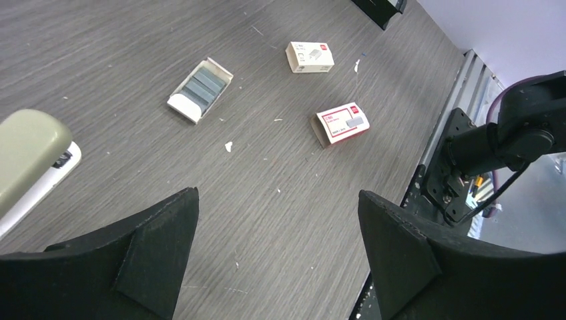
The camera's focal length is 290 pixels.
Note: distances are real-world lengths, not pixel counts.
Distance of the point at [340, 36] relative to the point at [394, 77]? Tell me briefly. approx 10.6 centimeters
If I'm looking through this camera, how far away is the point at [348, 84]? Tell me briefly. Estimated at 37.7 centimeters.
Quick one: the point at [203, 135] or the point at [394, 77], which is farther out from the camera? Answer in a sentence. The point at [394, 77] is farther.
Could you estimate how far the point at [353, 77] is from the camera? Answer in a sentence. Its depth is about 38.7 centimeters.
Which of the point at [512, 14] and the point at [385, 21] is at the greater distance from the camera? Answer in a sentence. The point at [512, 14] sits farther back.
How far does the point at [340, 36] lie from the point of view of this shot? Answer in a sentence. The point at [340, 36] sits about 40.2 centimeters away.
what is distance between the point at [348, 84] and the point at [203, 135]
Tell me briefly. About 21.1 centimeters.
